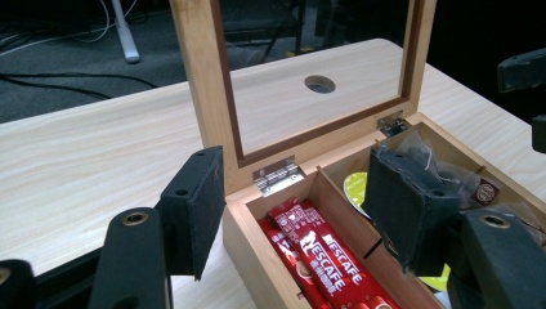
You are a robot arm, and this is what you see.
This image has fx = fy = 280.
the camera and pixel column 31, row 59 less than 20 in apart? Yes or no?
no

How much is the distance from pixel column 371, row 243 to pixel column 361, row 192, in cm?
Straight line: 3.8 cm.

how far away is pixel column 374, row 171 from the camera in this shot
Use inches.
I'd estimate 3.2 in.

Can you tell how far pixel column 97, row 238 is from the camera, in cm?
About 23.8 cm from the camera.

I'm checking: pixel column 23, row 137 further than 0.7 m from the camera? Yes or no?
no

